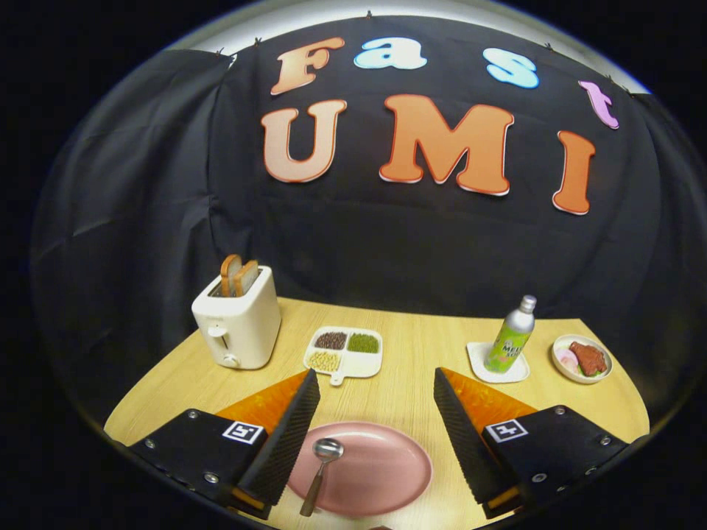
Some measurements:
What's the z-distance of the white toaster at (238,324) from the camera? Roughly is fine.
About 359 mm
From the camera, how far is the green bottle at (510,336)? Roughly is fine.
About 338 mm
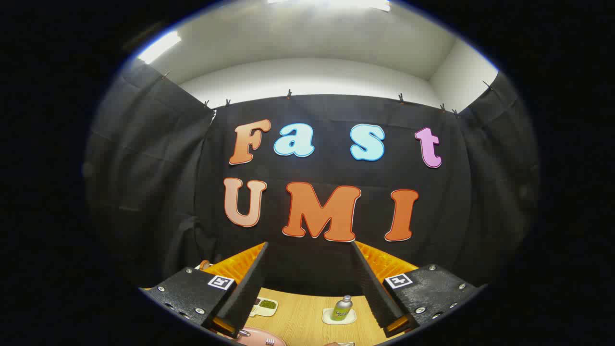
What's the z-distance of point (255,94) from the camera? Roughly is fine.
About 980 mm
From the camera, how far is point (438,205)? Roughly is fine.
About 584 mm
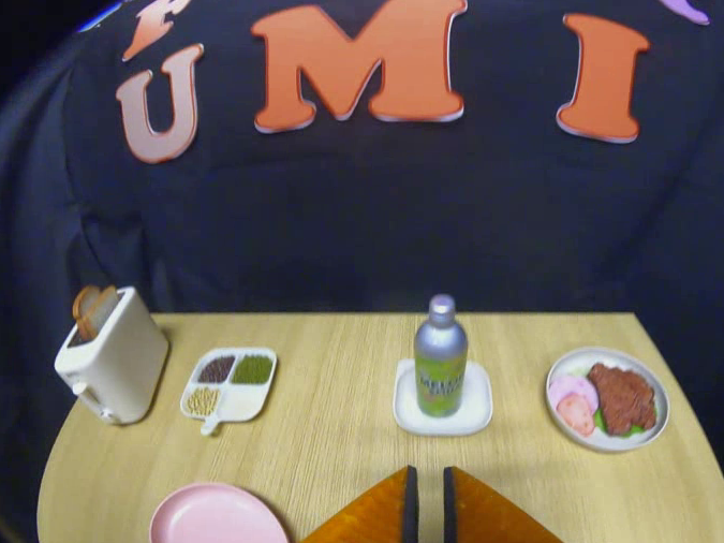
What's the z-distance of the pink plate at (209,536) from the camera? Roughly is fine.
About 271 mm
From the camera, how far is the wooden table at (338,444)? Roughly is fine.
About 395 mm
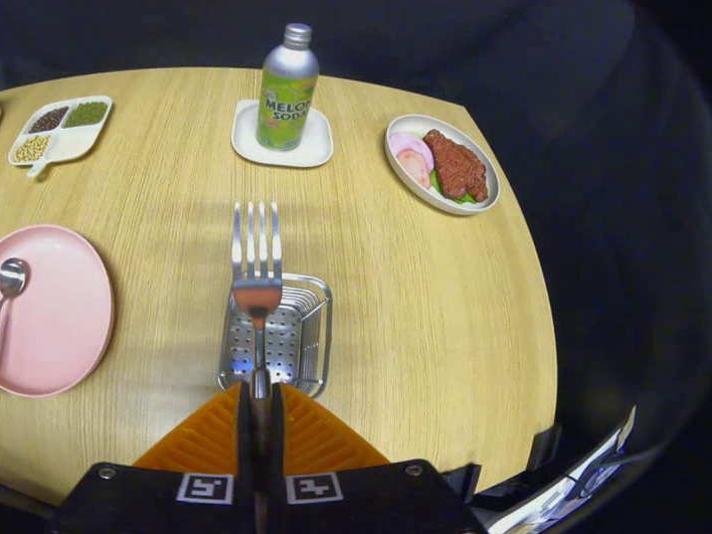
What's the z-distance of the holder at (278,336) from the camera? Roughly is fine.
About 289 mm
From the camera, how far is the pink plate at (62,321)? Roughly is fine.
About 222 mm
